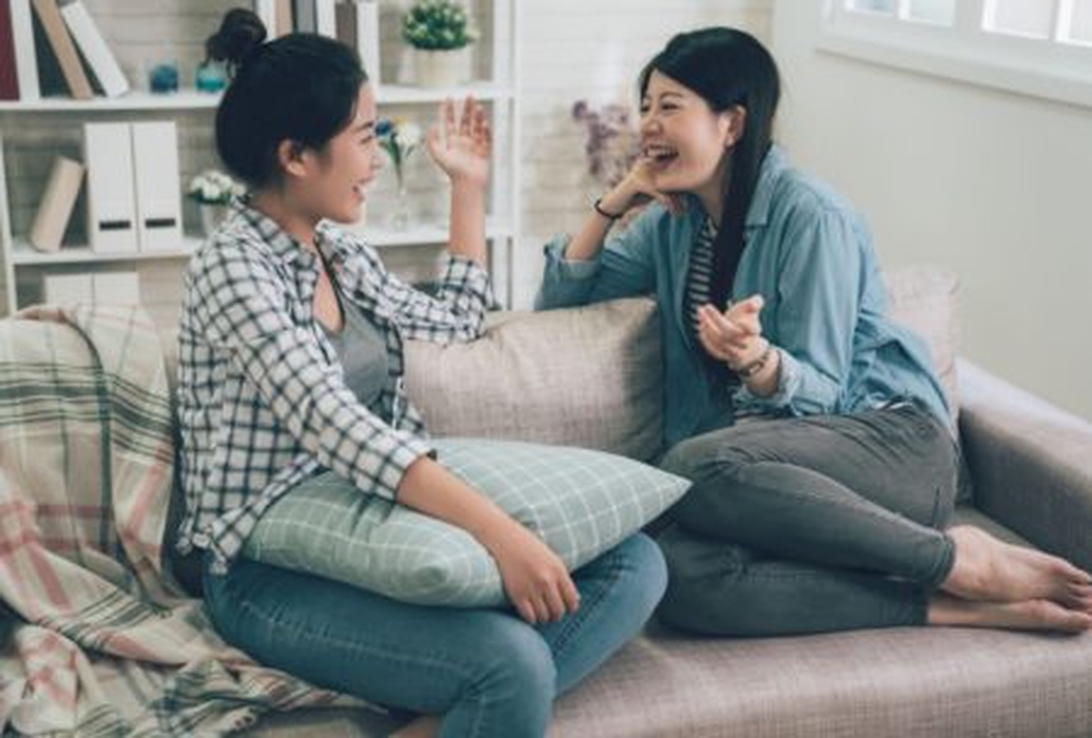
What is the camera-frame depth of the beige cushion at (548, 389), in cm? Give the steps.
Edge pixels: (405, 379), (662, 379)
Real span parallel to the image plane: about 37.7 cm
Span in the image = 662 - 405 = 257 px
Focal length: about 1400 px
Depth = focal length * real span / span in the image = 1400 * 37.7 / 257 = 205.4 cm
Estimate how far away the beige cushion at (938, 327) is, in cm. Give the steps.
Edge pixels: (917, 265), (953, 425)
Real span parallel to the image plane: about 26.2 cm
Span in the image = sqrt((953 - 917)^2 + (425 - 265)^2) = 164 px
Depth = focal length * real span / span in the image = 1400 * 26.2 / 164 = 223.7 cm
